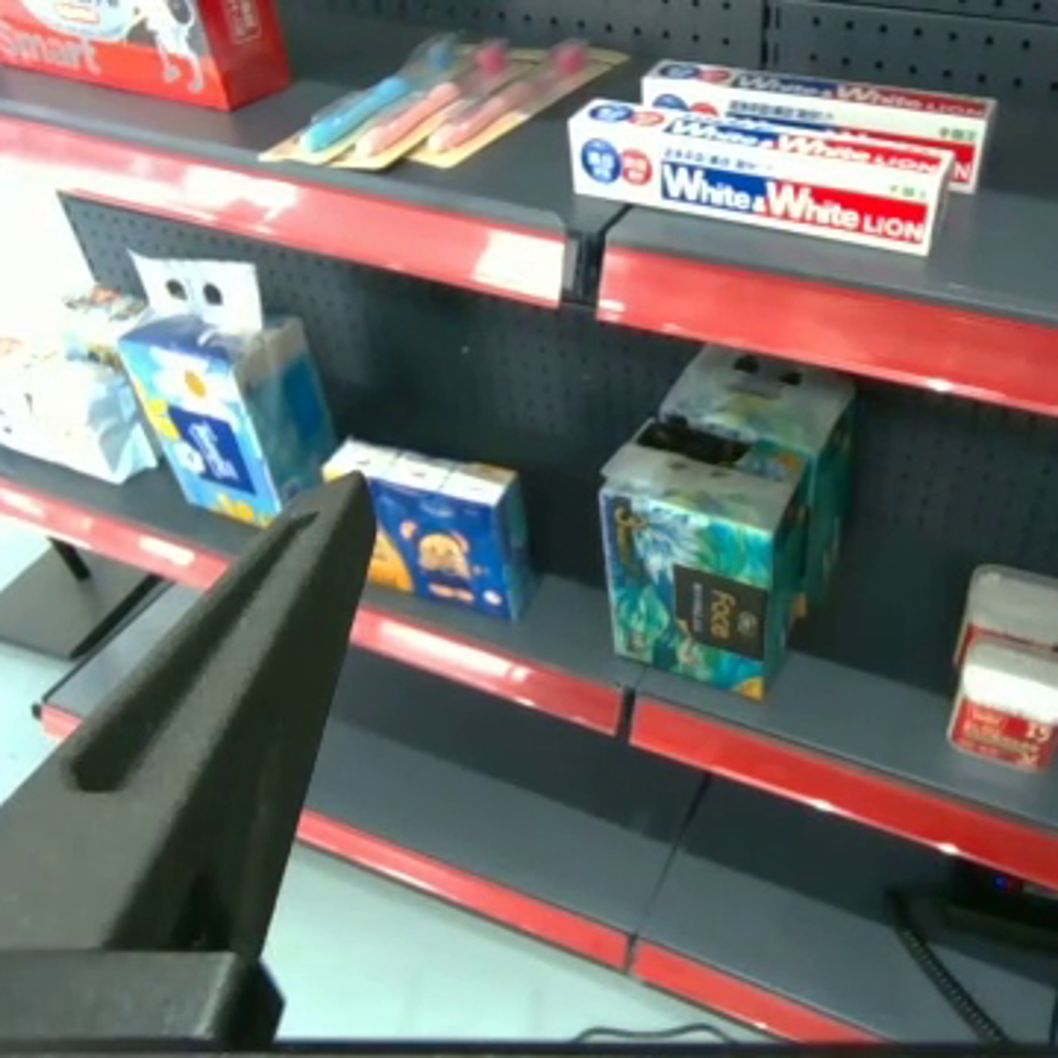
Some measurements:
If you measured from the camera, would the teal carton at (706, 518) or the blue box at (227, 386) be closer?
teal carton
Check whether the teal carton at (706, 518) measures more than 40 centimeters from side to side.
Nope.
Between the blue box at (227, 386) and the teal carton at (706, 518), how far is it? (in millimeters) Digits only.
411
